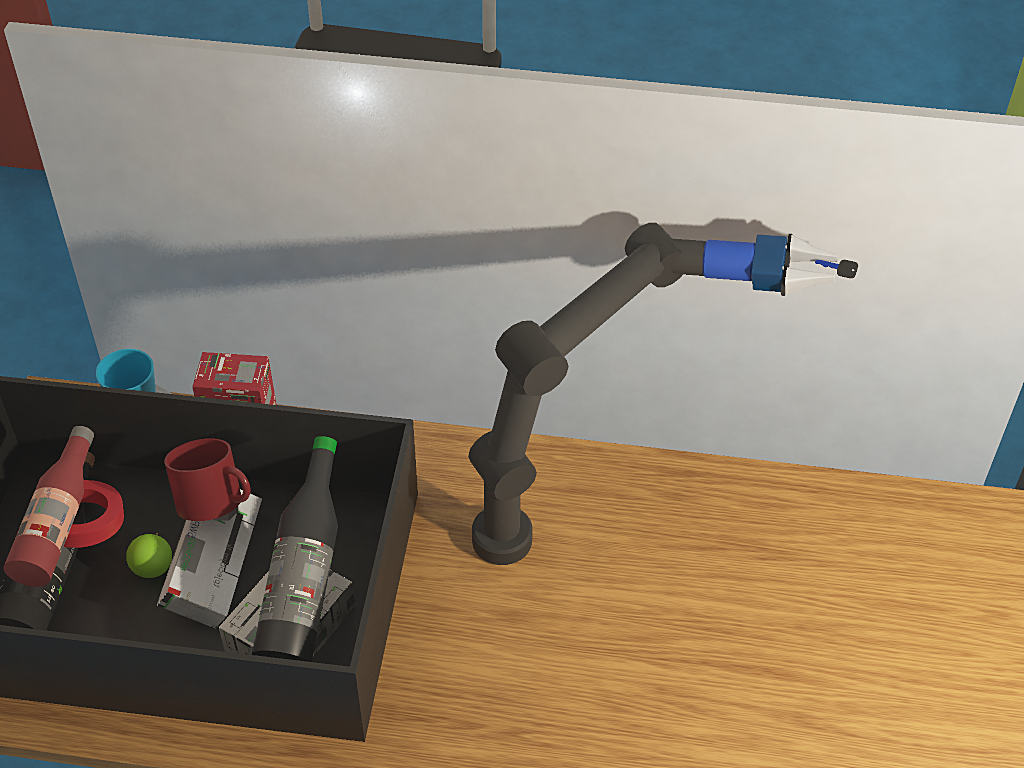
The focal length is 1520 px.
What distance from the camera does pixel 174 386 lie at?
2.720m

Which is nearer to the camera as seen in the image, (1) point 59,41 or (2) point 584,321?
(2) point 584,321

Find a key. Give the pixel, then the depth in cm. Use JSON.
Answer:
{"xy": [842, 267], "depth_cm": 212.4}

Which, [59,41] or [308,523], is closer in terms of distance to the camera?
[308,523]

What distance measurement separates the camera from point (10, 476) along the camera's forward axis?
7.275ft

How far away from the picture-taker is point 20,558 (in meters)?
1.919

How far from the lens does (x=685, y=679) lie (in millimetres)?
2014

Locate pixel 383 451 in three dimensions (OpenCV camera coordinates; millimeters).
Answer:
(-180, 95, 2133)

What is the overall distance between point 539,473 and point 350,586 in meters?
0.355

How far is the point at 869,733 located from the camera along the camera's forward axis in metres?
1.964

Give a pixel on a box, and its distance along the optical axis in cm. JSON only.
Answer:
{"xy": [209, 565], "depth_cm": 205.6}

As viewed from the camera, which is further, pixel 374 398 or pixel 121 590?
pixel 374 398

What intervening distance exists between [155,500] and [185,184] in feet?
1.630

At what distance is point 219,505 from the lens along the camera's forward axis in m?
2.031

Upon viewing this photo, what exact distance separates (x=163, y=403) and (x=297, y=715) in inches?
19.17

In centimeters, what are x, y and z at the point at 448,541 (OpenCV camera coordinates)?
(-9.0, 22.3, 215.8)

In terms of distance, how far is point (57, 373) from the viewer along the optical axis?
3.236 meters

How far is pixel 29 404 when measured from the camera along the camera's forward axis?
84.99 inches

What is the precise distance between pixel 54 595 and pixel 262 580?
279 millimetres
